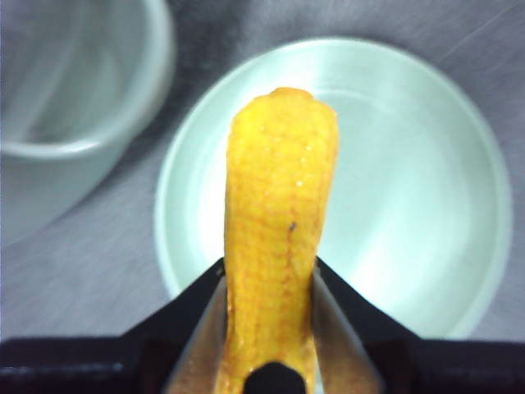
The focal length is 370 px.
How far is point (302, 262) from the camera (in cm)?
10.8
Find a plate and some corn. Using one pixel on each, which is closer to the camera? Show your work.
Plate: pixel (416, 234), depth ≈ 23.9 cm
Corn: pixel (283, 141), depth ≈ 10.1 cm
Comparison: 10.1 < 23.9
Closer: corn
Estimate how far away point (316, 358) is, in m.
0.119
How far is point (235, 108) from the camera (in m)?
0.221
